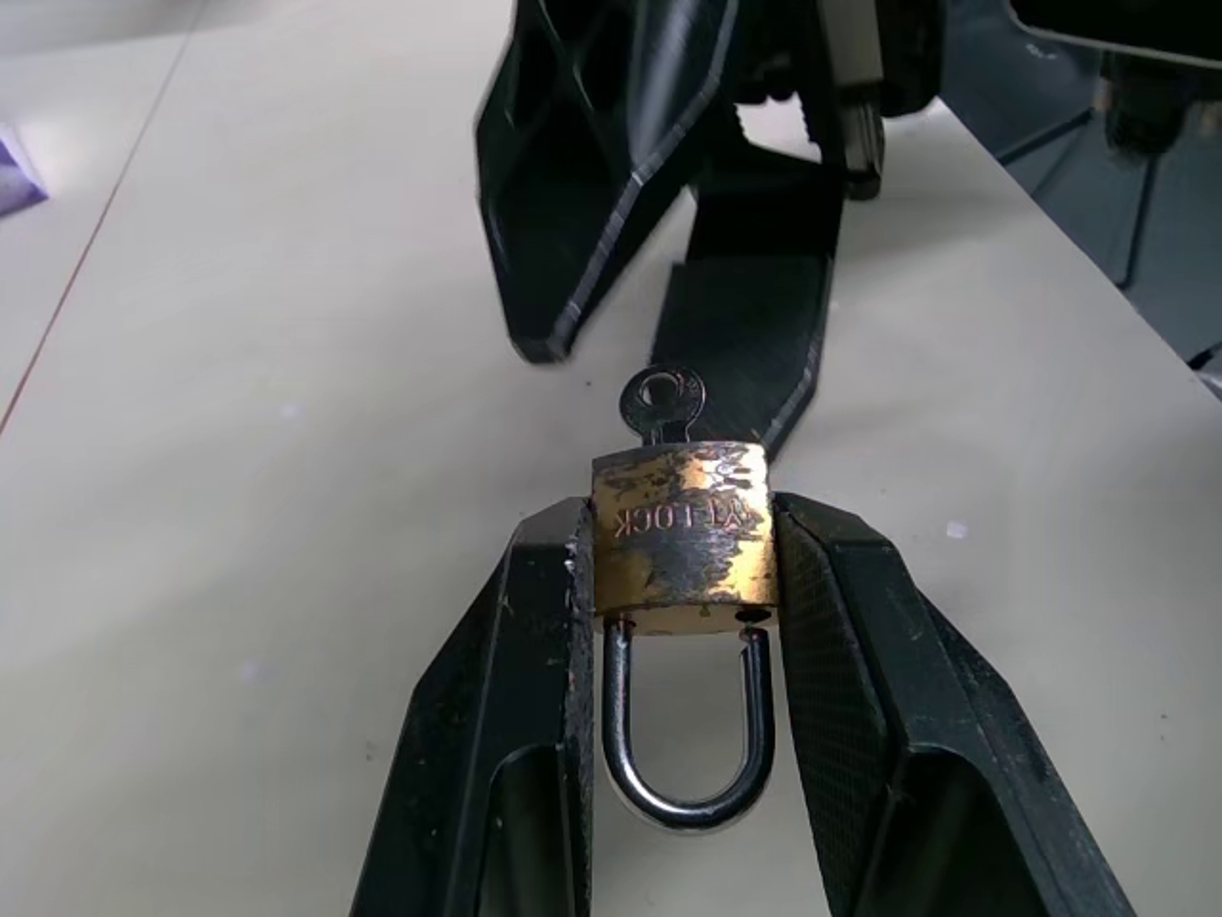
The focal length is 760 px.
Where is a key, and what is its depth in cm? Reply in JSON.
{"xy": [663, 402], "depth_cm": 10.4}
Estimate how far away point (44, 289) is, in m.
0.292
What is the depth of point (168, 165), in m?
0.345
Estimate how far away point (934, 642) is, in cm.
6.6
